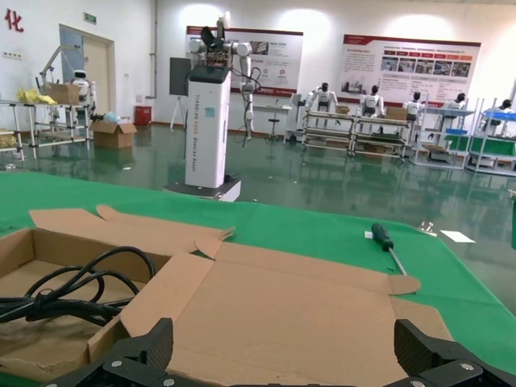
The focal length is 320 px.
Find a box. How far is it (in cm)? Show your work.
Location: (117, 136)
Edges: (94, 134), (133, 136)
Apparent size = √((133 - 94)² + (136 - 134)²) = 39 px
Actual size ≈ 61.2 cm
Depth = focal length × actual size / apparent size = 320 × 61.2 / 39 = 502.2 cm
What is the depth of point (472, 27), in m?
5.570
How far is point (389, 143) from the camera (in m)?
5.707
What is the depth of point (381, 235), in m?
0.650
